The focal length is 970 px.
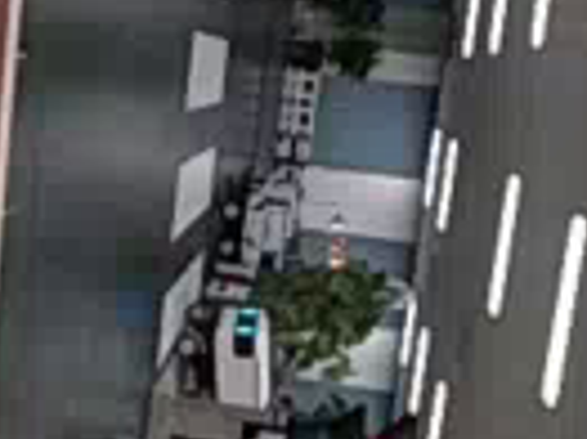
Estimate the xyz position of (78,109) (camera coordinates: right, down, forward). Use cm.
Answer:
(-92.0, -46.7, 405.2)

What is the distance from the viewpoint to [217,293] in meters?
9.116

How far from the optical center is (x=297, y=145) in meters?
13.621

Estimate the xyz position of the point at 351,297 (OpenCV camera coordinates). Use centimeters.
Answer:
(54.2, 76.8, 967.5)

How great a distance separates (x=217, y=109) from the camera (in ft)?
27.432

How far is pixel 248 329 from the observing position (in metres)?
7.549

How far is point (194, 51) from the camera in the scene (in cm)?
680.7

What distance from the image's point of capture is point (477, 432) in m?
8.839

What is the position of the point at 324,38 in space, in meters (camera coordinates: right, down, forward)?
(0.392, -2.491, 13.353)

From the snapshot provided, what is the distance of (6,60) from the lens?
10.078 ft

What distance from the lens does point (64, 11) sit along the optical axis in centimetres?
369.8

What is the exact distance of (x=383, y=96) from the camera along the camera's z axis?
1359.0 cm
